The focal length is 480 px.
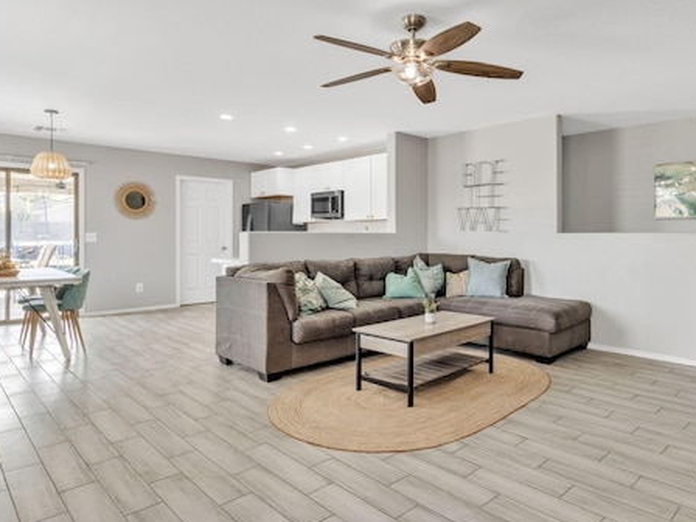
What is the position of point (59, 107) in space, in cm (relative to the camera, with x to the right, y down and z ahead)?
(-285, -155, 512)

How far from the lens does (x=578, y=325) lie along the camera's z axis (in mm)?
4512

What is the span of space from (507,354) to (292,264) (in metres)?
2.25

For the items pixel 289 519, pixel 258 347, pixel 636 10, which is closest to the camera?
pixel 289 519

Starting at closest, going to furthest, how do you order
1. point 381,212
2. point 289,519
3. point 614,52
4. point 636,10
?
point 289,519
point 636,10
point 614,52
point 381,212

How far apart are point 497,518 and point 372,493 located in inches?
22.6

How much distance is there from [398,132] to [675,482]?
4705mm

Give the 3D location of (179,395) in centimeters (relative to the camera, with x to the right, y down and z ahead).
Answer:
(-120, 96, 368)

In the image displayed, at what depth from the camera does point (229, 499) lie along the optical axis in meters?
2.25

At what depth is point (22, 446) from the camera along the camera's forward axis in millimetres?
2902

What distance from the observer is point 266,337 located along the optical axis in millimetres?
3913

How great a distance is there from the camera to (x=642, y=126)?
5072mm

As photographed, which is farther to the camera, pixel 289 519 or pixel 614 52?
pixel 614 52

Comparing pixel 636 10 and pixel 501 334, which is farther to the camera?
pixel 501 334

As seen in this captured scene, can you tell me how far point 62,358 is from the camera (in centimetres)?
485

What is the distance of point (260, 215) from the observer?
811 cm

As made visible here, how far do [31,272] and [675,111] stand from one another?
6706 millimetres

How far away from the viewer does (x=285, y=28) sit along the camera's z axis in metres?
2.96

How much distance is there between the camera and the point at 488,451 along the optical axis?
257 centimetres

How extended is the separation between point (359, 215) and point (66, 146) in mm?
4068

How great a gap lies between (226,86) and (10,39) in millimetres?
1435

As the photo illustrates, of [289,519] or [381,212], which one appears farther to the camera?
[381,212]

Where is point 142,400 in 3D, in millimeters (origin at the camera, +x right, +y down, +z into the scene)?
(-1417, 966, 3597)
